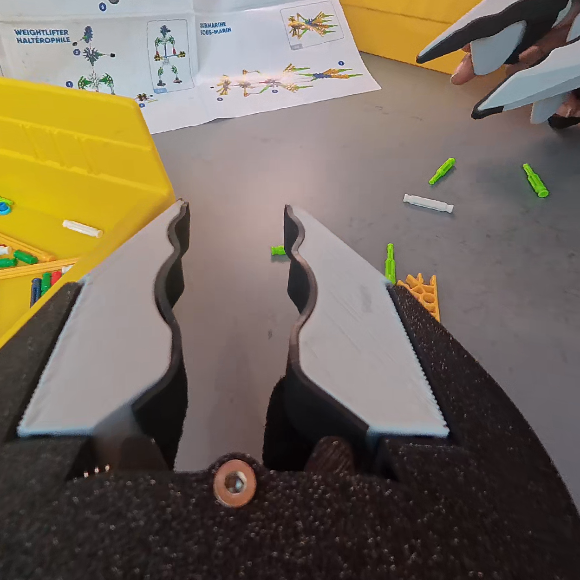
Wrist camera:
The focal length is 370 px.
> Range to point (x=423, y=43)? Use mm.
approximately 418 millimetres
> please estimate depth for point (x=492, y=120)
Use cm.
approximately 36.3 centimetres
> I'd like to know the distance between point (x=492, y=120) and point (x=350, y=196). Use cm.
approximately 18.4 centimetres
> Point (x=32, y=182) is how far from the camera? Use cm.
approximately 24.2 centimetres
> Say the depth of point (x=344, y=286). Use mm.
approximately 97 millimetres
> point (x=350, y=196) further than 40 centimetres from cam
no
